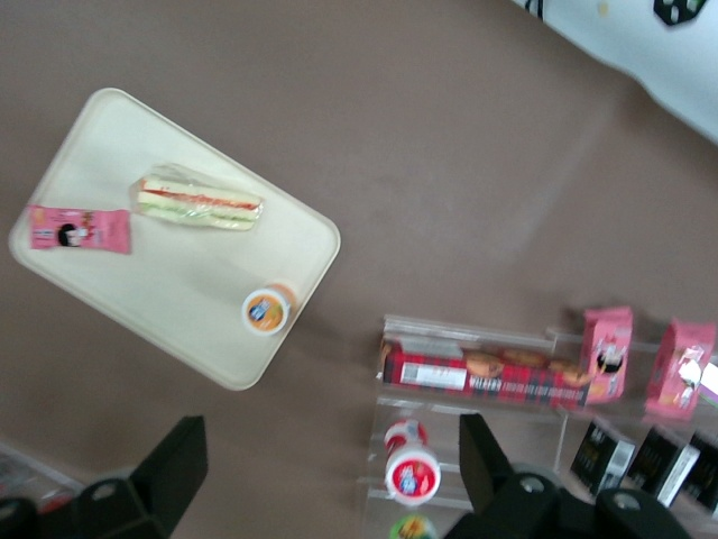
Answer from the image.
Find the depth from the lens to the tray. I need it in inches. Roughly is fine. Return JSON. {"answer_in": 23}
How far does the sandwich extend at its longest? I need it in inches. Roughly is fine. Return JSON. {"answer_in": 6}
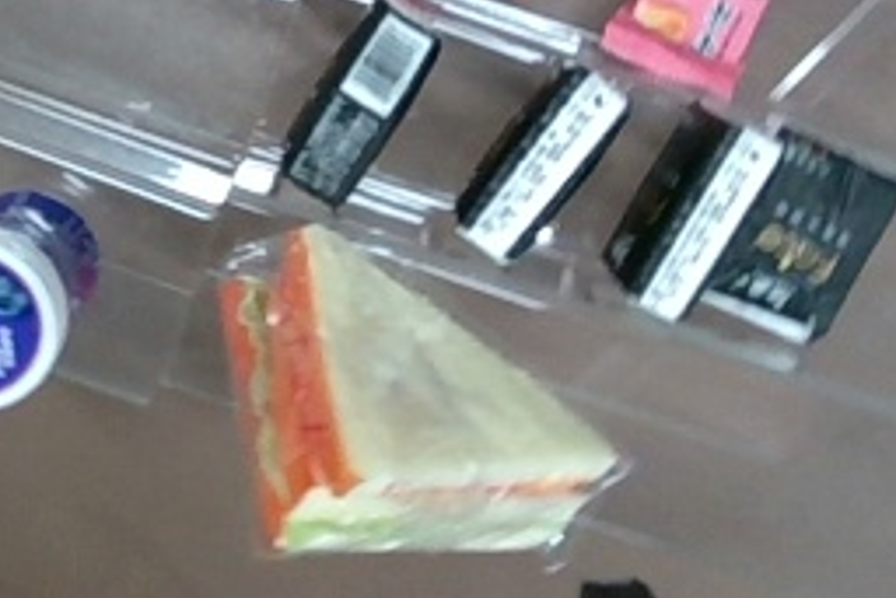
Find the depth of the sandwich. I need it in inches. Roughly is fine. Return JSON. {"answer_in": 16}
